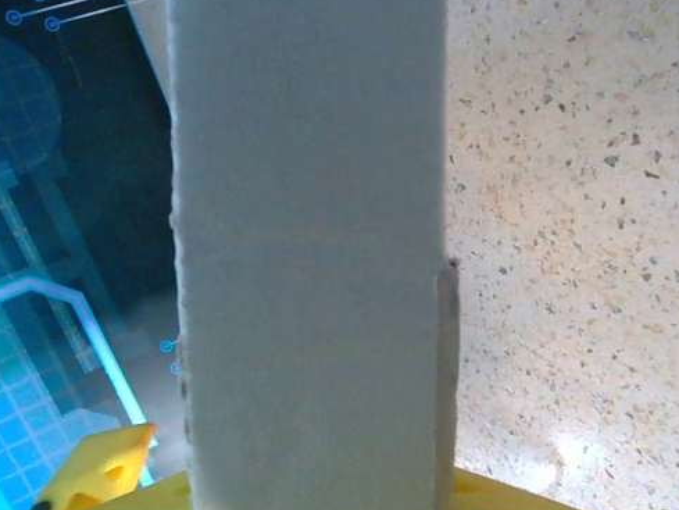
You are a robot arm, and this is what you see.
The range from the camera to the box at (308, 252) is 5.6 cm.
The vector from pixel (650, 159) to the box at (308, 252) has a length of 12.3 cm.
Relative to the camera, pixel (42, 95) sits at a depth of 68.8 cm.
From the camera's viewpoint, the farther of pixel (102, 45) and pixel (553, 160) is pixel (102, 45).
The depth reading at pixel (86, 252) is 72.0 cm.
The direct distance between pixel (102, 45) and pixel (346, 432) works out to 78.4 cm.
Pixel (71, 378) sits 72.1 cm from the camera.
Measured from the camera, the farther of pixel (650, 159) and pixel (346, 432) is pixel (650, 159).
